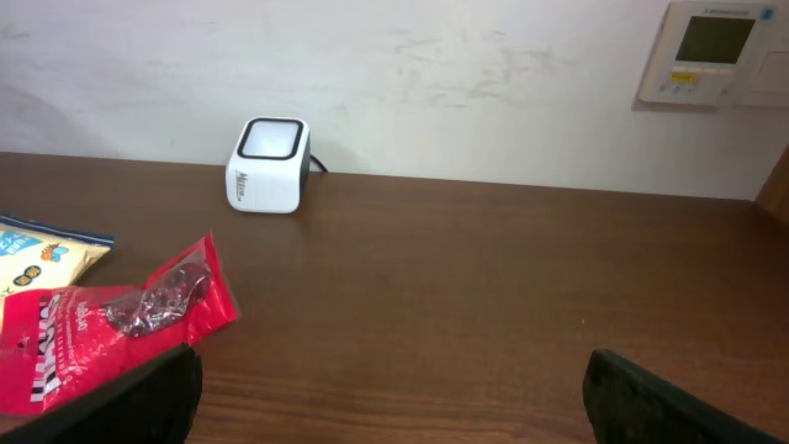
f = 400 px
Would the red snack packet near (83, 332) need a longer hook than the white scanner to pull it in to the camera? No
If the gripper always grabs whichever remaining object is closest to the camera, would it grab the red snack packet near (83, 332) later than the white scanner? No
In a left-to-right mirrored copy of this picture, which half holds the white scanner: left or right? Right
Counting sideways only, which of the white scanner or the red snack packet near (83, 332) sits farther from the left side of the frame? The white scanner
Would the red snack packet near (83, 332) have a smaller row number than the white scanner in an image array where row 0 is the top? No
